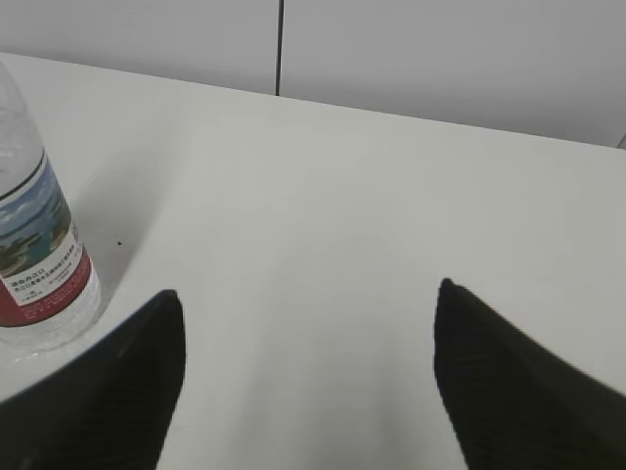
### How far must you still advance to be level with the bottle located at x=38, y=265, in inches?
3.9 in.

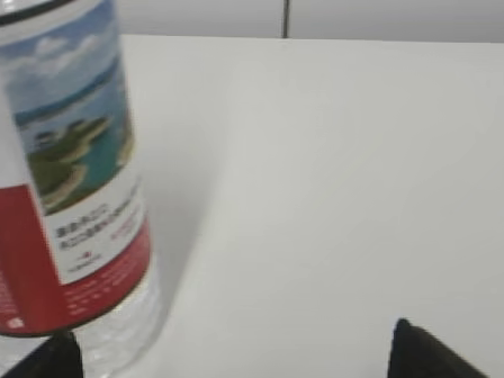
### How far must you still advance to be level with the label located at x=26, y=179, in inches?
1.0 in.

